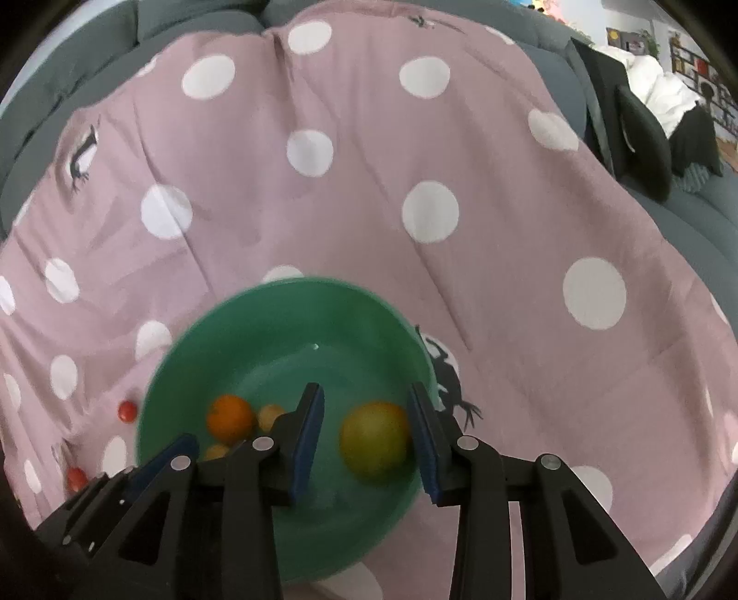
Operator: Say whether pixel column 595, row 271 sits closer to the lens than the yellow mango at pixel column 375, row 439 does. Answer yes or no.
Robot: No
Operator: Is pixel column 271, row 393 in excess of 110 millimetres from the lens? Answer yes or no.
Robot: Yes
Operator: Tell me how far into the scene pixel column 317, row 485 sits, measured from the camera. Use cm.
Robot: The depth is 17.8 centimetres.
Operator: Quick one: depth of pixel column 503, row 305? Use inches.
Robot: Around 9.8 inches.
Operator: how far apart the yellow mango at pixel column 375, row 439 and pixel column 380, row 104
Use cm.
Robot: 35.1 centimetres or so.
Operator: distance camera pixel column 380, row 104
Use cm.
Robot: 27.6 centimetres or so.
